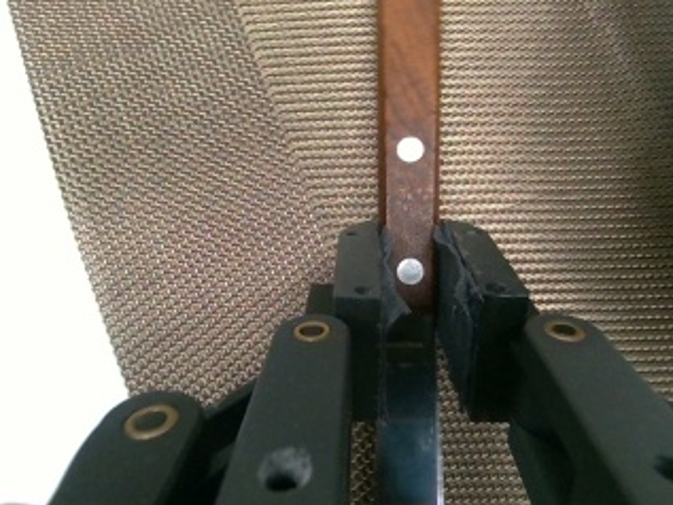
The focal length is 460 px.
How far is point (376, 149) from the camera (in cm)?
11.2
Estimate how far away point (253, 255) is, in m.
0.11
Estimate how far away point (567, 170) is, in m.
0.12
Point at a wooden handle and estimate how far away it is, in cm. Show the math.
Position in the image: (408, 179)
Edges: (381, 154), (436, 154)
Span in pixels = 436 - 381 = 55 px
Physical span: about 1.1 cm
Distance from the camera = focal length * physical span / span in pixels = 460 * 1.1 / 55 = 9.2 cm
